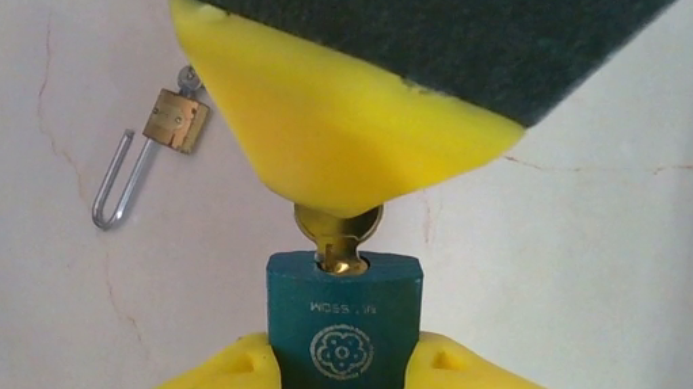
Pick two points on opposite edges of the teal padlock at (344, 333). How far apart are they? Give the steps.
Actual span ≈ 2.4 cm
Opposite edges: (269, 332), (418, 334)
Span in the image = √((418 - 269)² + (334 - 332)²) = 149 px
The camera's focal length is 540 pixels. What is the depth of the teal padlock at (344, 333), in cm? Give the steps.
Distance from the camera = focal length · actual span / span in the image = 540 · 2.4 / 149 = 8.7 cm
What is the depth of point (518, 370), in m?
0.181
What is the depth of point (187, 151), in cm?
25.7
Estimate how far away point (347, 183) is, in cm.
6.5
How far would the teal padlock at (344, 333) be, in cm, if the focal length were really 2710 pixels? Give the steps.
Distance from the camera = focal length · actual span / span in the image = 2710 · 2.4 / 149 = 43.7 cm
